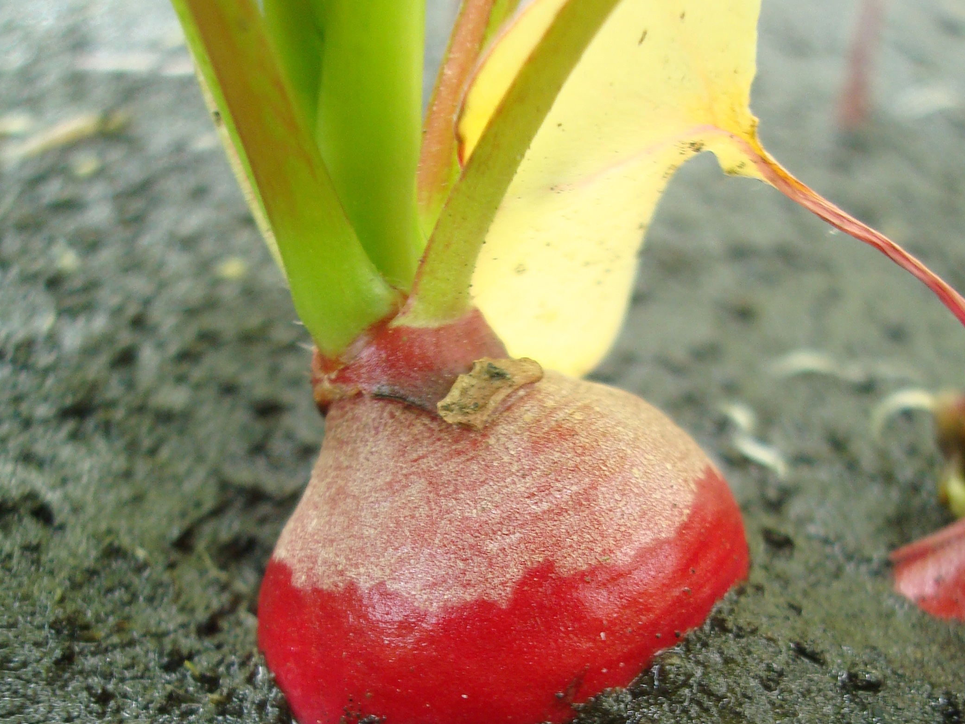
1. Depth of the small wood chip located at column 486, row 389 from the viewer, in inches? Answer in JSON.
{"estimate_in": 2.9}
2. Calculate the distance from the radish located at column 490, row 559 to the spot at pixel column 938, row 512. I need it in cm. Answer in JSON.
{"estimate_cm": 4.6}
